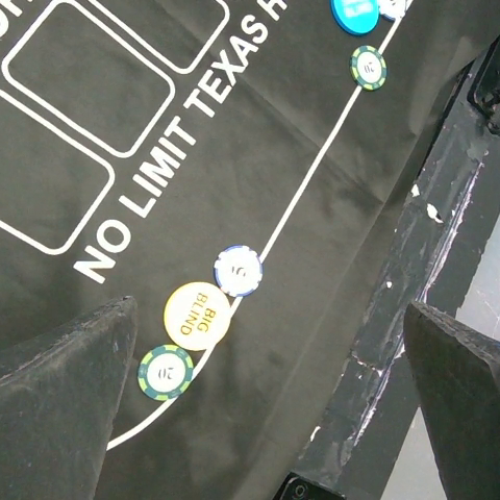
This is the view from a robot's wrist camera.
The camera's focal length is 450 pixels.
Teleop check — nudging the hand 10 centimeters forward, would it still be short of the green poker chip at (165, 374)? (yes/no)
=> No
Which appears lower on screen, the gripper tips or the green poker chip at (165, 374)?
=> The green poker chip at (165, 374)
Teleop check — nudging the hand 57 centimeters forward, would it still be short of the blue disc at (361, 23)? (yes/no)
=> No
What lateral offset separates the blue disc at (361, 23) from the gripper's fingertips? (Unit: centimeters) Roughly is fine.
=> 8 to the right
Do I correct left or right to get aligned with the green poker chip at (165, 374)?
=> left
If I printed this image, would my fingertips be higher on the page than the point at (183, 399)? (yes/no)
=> Yes
